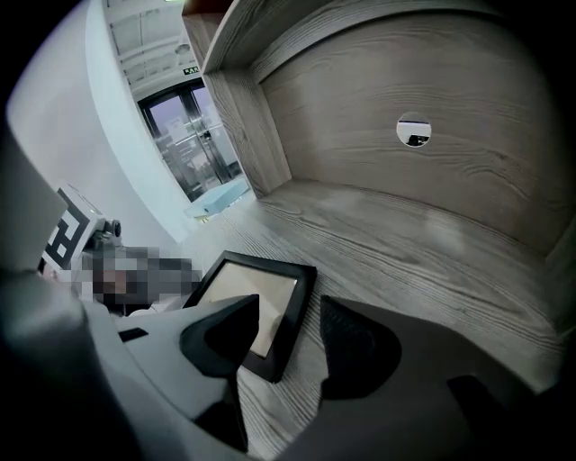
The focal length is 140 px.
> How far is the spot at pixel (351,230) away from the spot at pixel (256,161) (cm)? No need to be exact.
28 centimetres
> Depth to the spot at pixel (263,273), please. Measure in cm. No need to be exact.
16 centimetres
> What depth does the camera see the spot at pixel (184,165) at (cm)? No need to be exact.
217 centimetres
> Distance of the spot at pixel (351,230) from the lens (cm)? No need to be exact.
18 centimetres
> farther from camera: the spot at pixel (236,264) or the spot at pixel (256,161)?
The spot at pixel (256,161)
